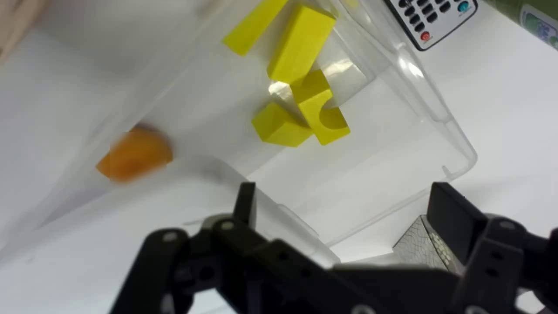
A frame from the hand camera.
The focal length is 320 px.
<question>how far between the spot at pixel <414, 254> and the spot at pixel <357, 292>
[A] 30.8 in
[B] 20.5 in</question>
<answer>B</answer>
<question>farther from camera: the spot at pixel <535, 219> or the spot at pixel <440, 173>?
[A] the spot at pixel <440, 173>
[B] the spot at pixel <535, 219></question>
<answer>B</answer>
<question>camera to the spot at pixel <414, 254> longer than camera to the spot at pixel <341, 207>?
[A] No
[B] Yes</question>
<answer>B</answer>
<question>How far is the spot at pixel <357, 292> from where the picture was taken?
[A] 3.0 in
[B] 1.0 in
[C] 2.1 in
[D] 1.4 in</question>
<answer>A</answer>
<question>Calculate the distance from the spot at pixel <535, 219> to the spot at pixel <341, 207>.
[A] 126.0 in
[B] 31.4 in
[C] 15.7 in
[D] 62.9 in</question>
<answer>C</answer>
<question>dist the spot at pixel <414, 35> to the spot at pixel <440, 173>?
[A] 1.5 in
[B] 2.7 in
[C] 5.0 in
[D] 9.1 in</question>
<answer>D</answer>
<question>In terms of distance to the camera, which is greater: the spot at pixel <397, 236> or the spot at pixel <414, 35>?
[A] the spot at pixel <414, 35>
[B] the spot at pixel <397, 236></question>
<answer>B</answer>
